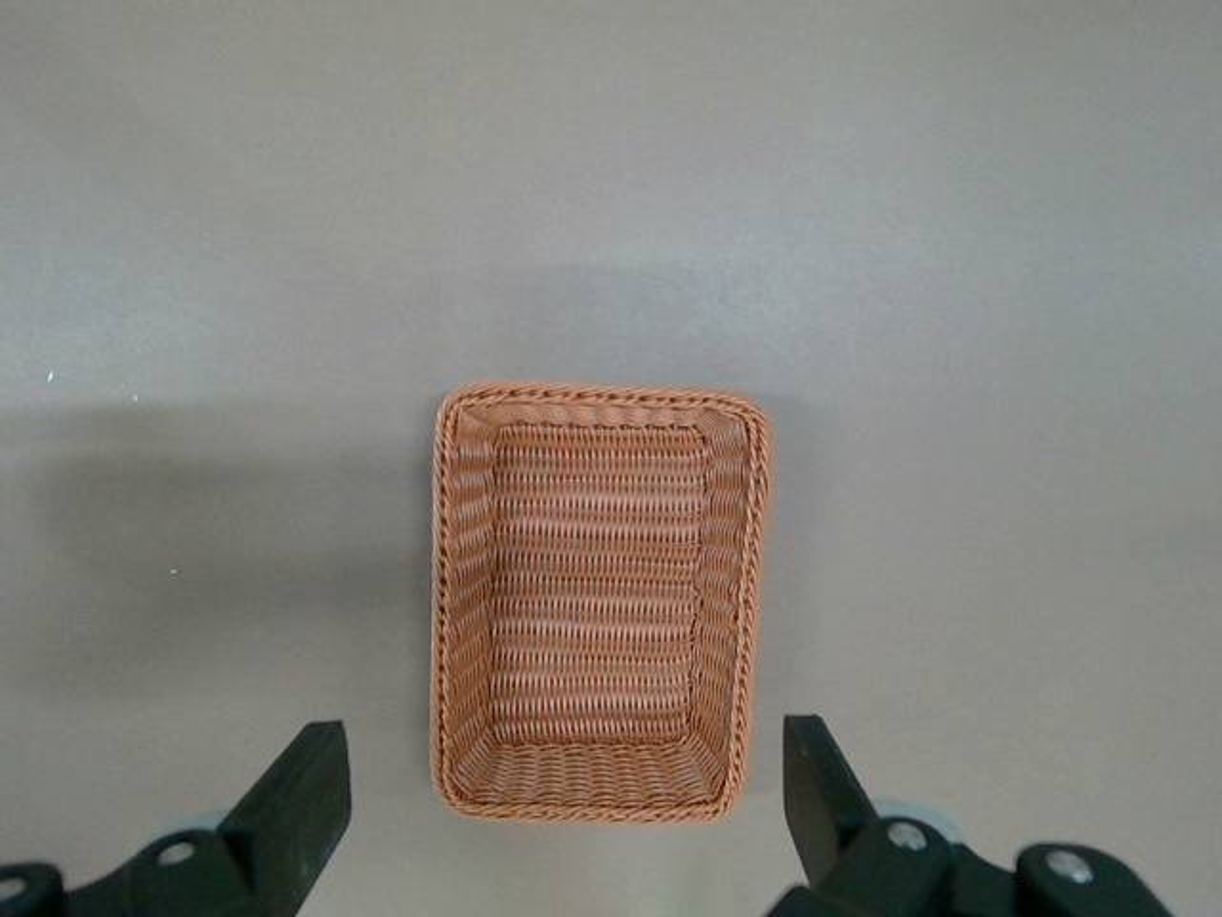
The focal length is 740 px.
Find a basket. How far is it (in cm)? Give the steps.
Location: (602, 602)
Endpoints: (593, 818), (604, 390)
Apparent size = √((604 - 593)² + (818 - 390)²) = 428 px
Actual size ≈ 32.5 cm
Distance = focal length · actual size / apparent size = 740 · 32.5 / 428 = 56.2 cm
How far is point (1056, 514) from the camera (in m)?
0.602
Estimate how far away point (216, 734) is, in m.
0.618
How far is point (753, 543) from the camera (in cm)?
54.2
